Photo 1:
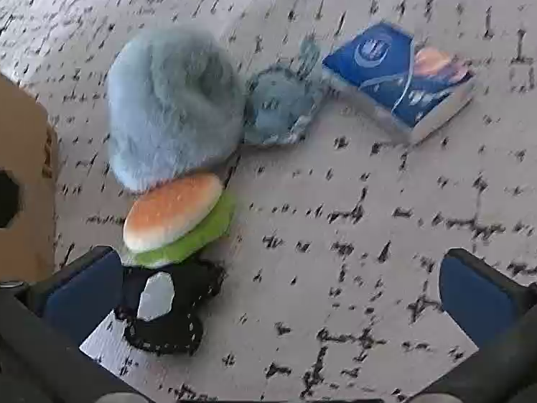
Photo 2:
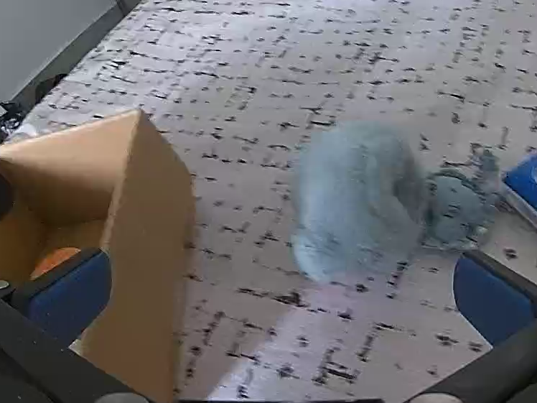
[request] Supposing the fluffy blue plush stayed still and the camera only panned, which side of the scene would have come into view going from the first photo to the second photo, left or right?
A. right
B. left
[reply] B. left
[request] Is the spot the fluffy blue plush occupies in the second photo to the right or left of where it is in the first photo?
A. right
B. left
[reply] A. right
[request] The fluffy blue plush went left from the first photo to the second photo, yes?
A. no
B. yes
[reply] A. no
